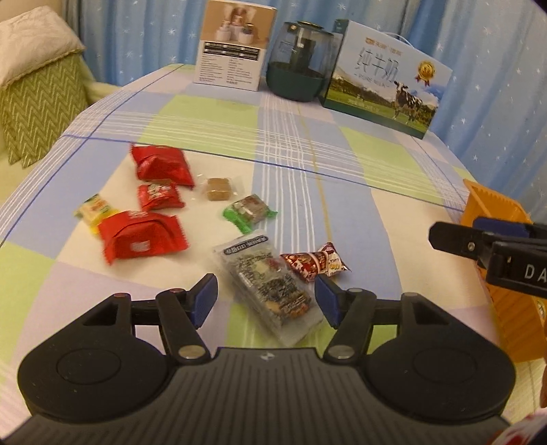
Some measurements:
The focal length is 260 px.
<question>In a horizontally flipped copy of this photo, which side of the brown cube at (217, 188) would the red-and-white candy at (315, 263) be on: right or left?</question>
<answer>Left</answer>
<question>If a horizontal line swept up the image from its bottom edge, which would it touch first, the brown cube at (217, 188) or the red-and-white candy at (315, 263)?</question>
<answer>The red-and-white candy</answer>
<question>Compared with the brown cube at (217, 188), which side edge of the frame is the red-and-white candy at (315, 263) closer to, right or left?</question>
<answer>Right</answer>
